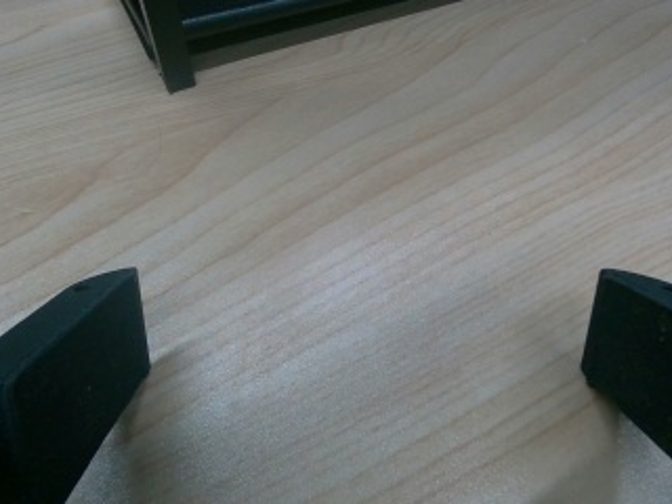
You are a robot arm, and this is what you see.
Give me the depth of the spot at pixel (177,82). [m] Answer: 0.175
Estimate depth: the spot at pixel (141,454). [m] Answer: 0.097
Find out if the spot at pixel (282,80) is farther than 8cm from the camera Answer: Yes.
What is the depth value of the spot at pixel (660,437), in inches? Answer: 3.0
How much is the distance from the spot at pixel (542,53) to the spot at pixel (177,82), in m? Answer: 0.154
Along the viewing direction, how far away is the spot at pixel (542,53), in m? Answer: 0.199
